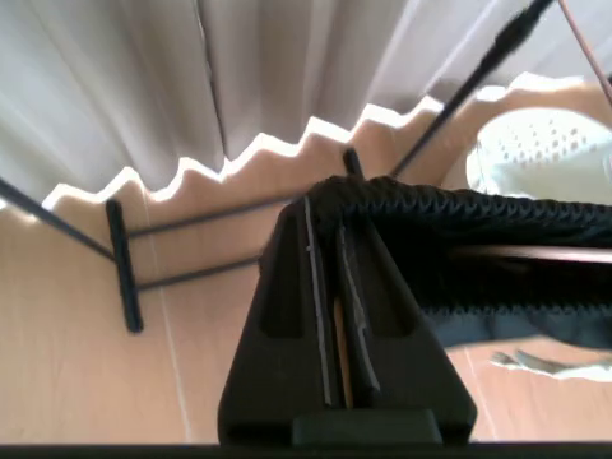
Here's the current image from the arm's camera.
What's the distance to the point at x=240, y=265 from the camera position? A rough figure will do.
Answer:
124cm.
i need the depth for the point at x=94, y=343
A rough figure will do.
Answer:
114cm.
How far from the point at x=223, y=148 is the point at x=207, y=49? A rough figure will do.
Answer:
41cm.
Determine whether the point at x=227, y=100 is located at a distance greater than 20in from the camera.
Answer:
Yes.
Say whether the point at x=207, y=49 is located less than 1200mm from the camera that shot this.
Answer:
Yes.
